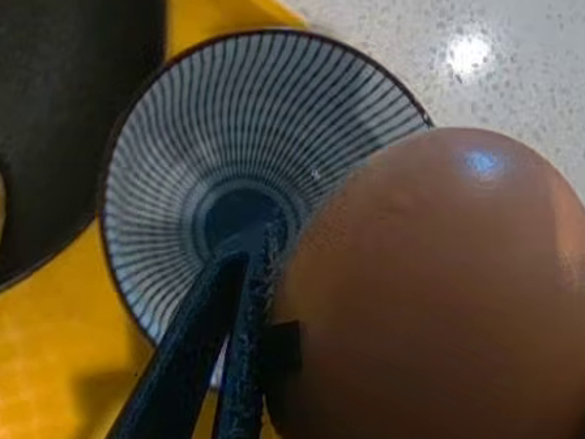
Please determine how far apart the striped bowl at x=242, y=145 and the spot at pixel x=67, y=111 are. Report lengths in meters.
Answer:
approx. 0.056 metres
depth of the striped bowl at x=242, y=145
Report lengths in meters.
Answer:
approx. 0.272 metres
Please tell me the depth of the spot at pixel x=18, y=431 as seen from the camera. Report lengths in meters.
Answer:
approx. 0.287 metres
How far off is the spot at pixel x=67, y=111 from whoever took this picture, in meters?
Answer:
approx. 0.273 metres
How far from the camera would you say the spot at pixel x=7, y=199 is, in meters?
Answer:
approx. 0.265 metres
